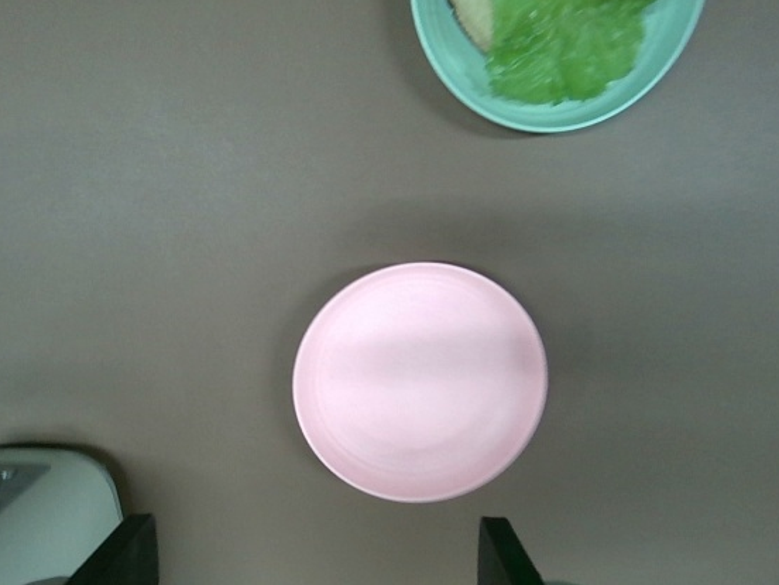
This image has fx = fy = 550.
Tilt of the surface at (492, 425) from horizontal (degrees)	21°
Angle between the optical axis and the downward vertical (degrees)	10°
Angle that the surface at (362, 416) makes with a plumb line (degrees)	85°
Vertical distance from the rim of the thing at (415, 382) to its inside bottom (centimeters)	1.8 cm
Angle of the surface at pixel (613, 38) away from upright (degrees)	76°
